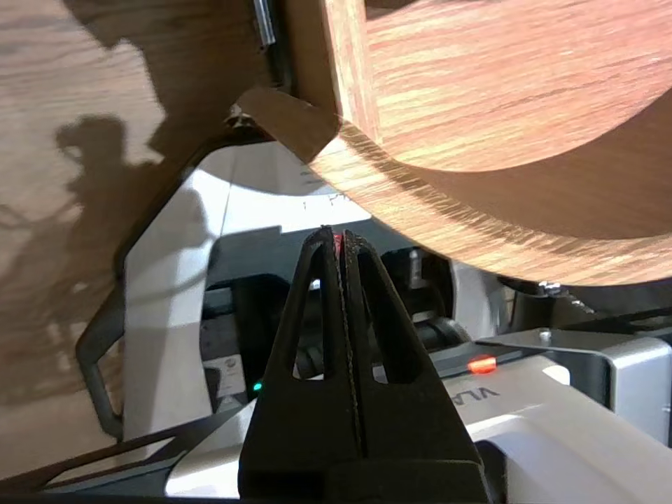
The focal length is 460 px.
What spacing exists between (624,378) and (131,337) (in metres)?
0.47

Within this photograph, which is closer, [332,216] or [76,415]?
[332,216]

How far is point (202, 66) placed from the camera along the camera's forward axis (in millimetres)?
643

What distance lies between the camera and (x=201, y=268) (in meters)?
0.49

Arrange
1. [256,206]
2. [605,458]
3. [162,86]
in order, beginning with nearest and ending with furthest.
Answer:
[605,458]
[256,206]
[162,86]

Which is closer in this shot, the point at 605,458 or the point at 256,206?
the point at 605,458

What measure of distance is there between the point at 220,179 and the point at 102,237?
13.64 inches

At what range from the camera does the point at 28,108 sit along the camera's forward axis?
1.942 ft

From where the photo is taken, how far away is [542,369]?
333mm

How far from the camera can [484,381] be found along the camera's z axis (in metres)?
0.33

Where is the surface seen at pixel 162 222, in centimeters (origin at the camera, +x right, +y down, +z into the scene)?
(-18.1, -3.1, 46.1)

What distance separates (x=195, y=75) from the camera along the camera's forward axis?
25.36 inches

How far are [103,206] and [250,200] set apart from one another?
0.33m

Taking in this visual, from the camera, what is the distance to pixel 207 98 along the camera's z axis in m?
0.66

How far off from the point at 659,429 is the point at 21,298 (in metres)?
0.82

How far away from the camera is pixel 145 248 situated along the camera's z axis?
47.0 cm

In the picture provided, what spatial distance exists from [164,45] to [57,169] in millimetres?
236

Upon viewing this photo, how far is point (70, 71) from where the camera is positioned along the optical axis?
0.59 m

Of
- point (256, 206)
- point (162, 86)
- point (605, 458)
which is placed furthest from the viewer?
point (162, 86)

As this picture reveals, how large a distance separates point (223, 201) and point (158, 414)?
28.1 centimetres

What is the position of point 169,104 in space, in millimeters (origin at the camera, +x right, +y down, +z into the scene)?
(-242, -215, 647)

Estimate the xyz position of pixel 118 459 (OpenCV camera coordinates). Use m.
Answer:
(-0.136, 0.130, 0.272)
